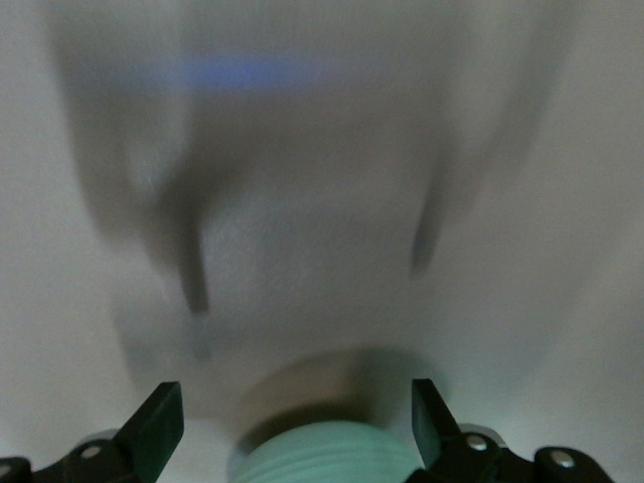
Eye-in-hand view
> Which is the far one, the point at (294, 285) or the point at (596, 444)?
The point at (596, 444)
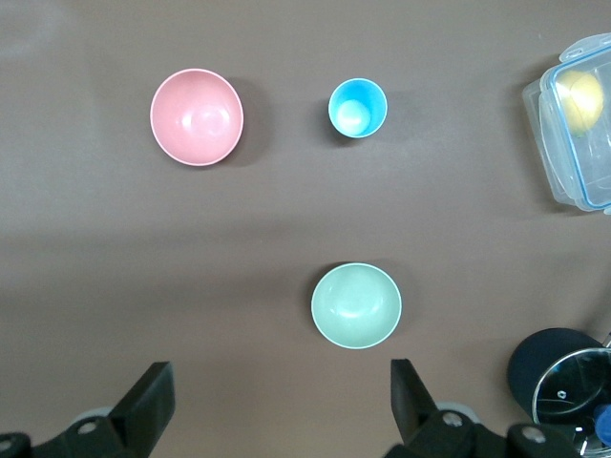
> Which is the far one, the point at (575, 22) or the point at (322, 435)?
The point at (322, 435)
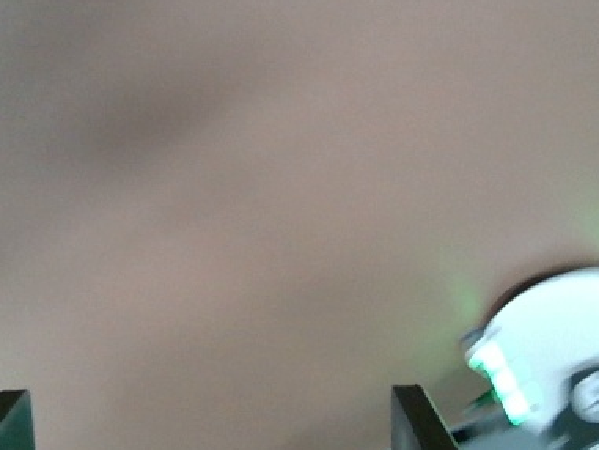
> Which is the far one, the point at (249, 164) or the point at (540, 263)?
The point at (540, 263)
